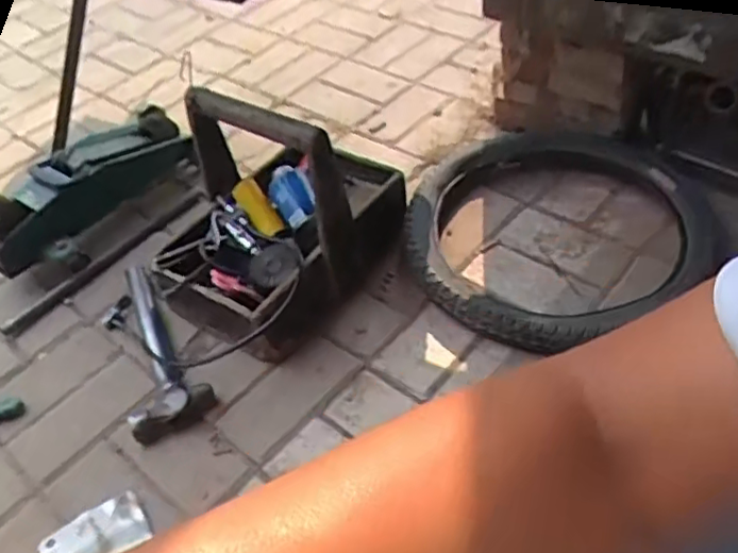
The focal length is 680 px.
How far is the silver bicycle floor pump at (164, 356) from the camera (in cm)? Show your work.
Edges: (126, 269), (206, 411)
Physical size: about 23.2 cm
Apparent size = sqrt((206 - 126)^2 + (411 - 269)^2) = 163 px
Depth = focal length * physical size / apparent size = 680 * 23.2 / 163 = 96.8 cm
